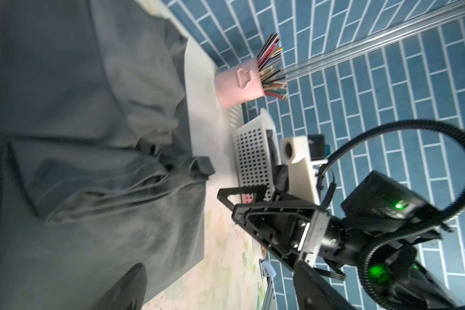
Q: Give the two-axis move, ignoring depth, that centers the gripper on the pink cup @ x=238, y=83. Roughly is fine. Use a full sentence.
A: To line the gripper up with the pink cup @ x=238, y=83, it should move 56 millimeters to the right and 71 millimeters up.
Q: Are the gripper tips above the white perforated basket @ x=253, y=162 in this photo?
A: No.
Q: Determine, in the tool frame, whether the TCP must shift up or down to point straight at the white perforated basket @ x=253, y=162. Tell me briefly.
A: It's down.
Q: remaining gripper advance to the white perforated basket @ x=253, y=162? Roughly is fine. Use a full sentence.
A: Along where the gripper points, the separation between its tips and the white perforated basket @ x=253, y=162 is 376 millimeters.
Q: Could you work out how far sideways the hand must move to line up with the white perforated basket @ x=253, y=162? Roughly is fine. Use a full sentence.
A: The left/right gap between the gripper fingers and the white perforated basket @ x=253, y=162 measures 102 millimeters to the right.
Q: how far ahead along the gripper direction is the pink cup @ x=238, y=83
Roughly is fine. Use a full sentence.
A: Looking down the gripper's axis, the fingertips are behind the pink cup @ x=238, y=83 by 435 millimeters.
